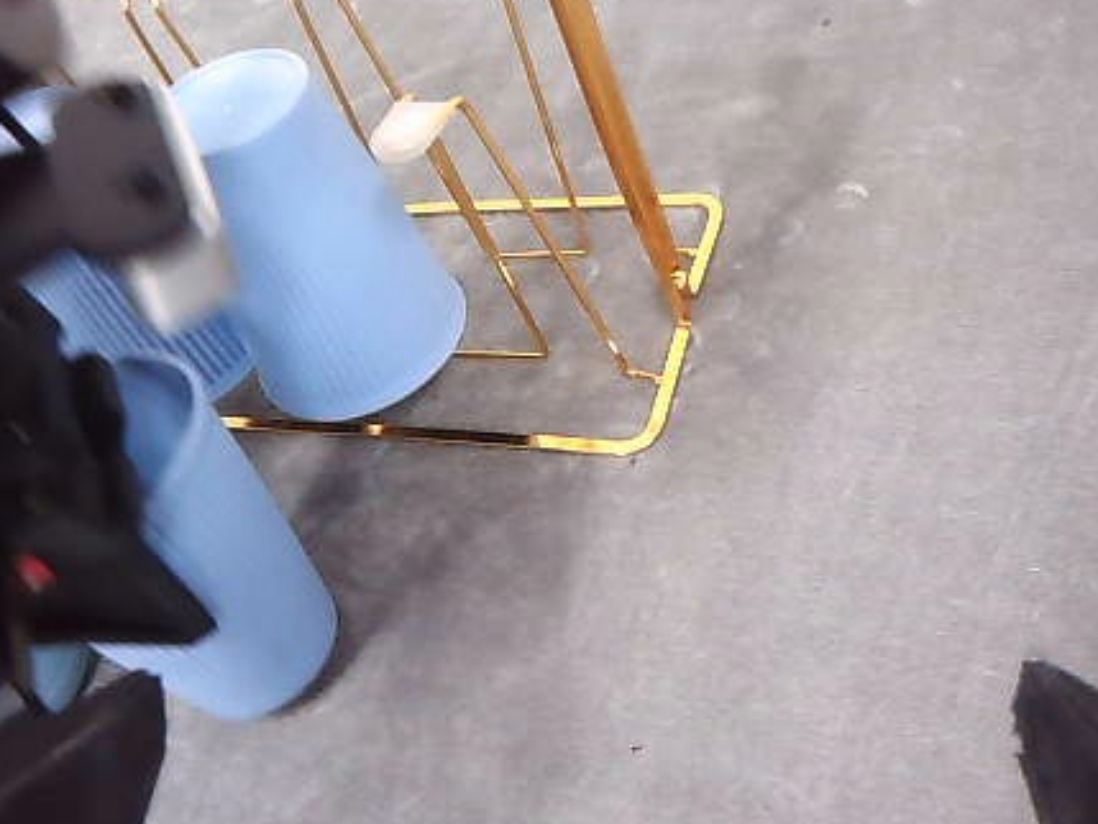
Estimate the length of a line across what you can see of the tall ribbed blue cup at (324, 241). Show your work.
True size ≈ 12.4 cm
Edges: (252, 52), (388, 405)
Size in the image = √((388 - 252)² + (405 - 52)²) = 378 px
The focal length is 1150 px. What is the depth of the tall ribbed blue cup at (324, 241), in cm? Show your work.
Depth = focal length × true size / size in the image = 1150 × 12.4 / 378 = 37.7 cm
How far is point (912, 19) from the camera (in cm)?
49.7
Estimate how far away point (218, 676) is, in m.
0.35
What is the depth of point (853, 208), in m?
0.45
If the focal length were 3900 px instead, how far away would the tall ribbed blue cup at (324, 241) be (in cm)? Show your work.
Depth = focal length × true size / size in the image = 3900 × 12.4 / 378 = 127.9 cm
